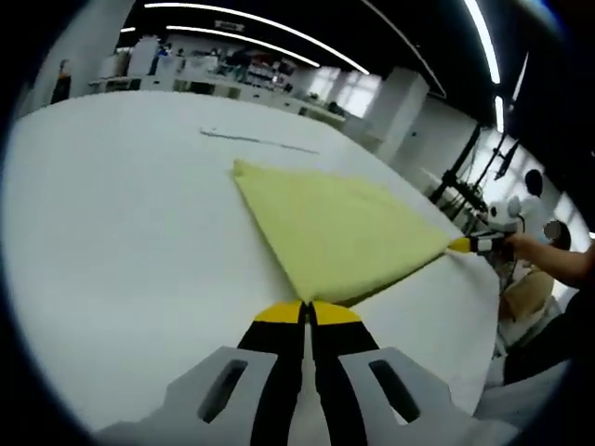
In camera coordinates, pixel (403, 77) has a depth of 3.25 m.
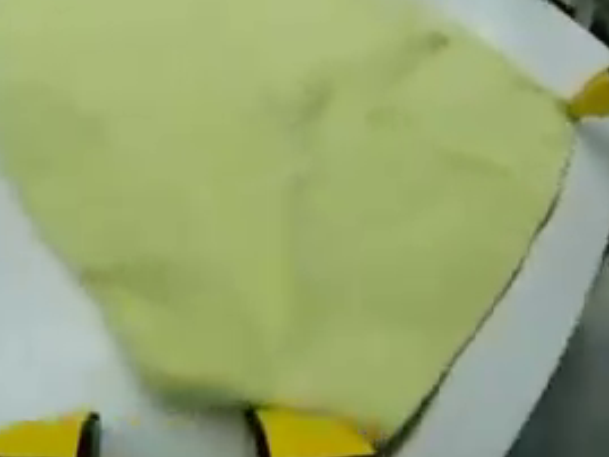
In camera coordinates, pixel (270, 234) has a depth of 0.18 m.
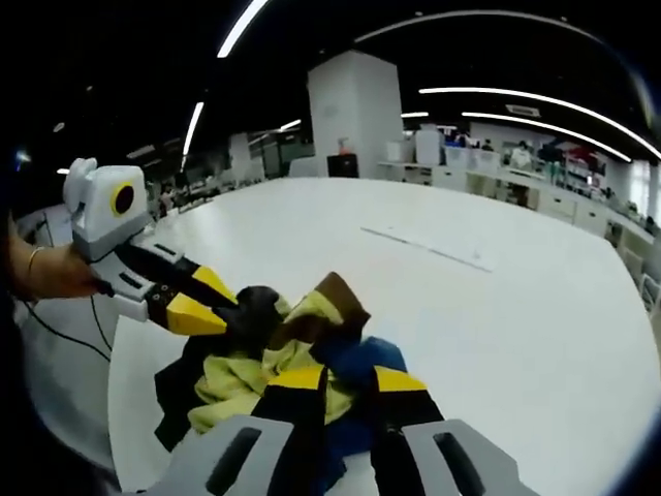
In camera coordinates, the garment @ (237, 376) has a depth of 0.14 m.
